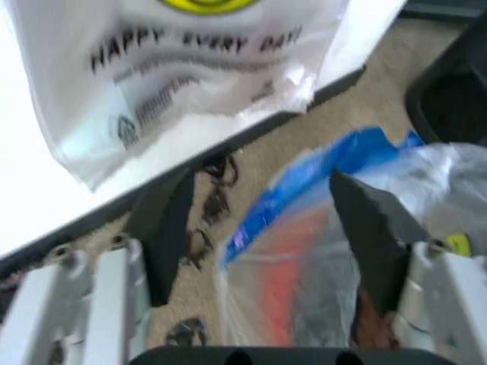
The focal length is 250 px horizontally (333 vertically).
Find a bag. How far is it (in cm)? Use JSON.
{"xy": [117, 68], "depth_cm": 23.1}
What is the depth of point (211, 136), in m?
0.466
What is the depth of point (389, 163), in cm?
18.6
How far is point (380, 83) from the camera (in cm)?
73.5
